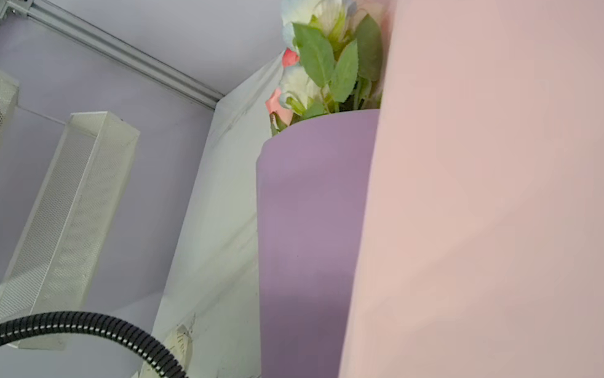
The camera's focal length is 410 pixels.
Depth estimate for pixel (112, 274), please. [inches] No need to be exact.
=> 30
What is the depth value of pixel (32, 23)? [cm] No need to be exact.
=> 75
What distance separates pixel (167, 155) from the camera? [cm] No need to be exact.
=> 84
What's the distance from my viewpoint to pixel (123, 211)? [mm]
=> 795
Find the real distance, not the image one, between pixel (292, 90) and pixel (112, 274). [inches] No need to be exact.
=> 21
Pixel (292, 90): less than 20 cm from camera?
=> Nope.
